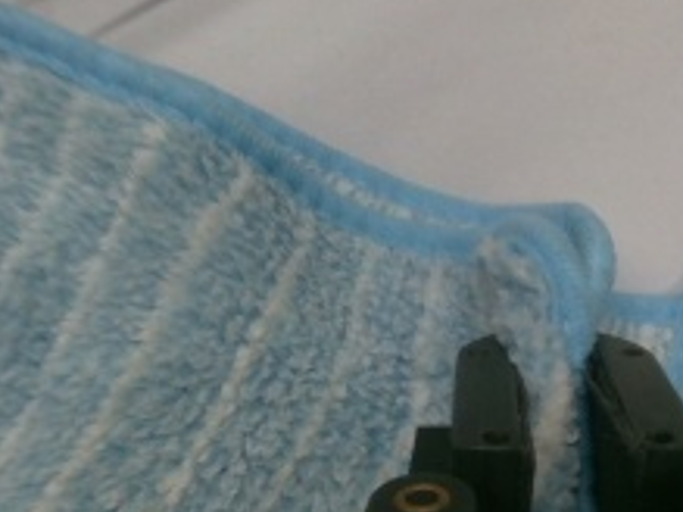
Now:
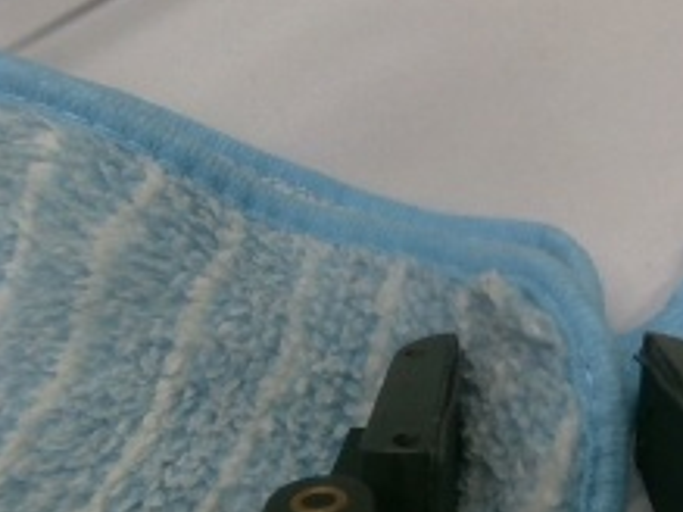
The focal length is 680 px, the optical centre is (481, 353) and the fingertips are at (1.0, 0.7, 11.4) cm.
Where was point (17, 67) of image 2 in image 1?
[123, 62]
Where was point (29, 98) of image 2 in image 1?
[135, 92]
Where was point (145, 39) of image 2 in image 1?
[211, 34]
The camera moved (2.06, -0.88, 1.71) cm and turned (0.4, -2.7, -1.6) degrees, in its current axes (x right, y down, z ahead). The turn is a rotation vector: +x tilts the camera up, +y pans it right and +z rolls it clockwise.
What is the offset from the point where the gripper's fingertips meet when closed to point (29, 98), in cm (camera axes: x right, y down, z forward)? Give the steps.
Same point in image 1: (135, 92)
Lens distortion: small
Corrected for the turn = (135, 92) rotated by (-0.4, 2.7, 1.6) degrees = (182, 94)
Parallax in x = 182 − 29 = 153 px
Pixels from centre = 182 − 481 = -299 px
Depth = (focal length × move right − pixels from centre × move ahead) ÷ parallax = (680 × 2.06 − (-299) × 1.71) ÷ 153 = (1400.8 − (-511.29)) ÷ 153 = 1912.09 ÷ 153 = 12.5 cm
Right of the camera = (x − centre x) × depth ÷ focal length = (29 − 481) × 12.5 ÷ 680 = -8.3 cm
Down from the camera = (y − centre y) × depth ÷ focal length = (98 − 353) × 12.5 ÷ 680 = -4.7 cm
From the fingertips = (right, down, depth) − fingertips = (-8.3, -4.7, 12.5) − (1.0, 0.7, 11.4) = (-9.3, -5.4, 1.1) cm
Between the fingers? no
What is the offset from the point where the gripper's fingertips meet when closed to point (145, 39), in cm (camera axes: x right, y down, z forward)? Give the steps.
Same point in image 1: (211, 34)
Lens distortion: small
Corrected for the turn = (211, 34) rotated by (-0.4, 2.7, 1.6) degrees = (257, 38)
Parallax in x = 257 − 145 = 112 px
Pixels from centre = 257 − 481 = -224 px
Depth = (focal length × move right − pixels from centre × move ahead) ÷ parallax = (680 × 2.06 − (-224) × 1.71) ÷ 112 = (1400.8 − (-383.04)) ÷ 112 = 1783.84 ÷ 112 = 15.9 cm
Right of the camera ≈ -8.0 cm
Down from the camera ≈ -7.4 cm
From the fingertips = (right, down, depth) − fingertips = (-8.0, -7.4, 15.9) − (1.0, 0.7, 11.4) = (-9.0, -8.1, 4.5) cm
Between the fingers? no
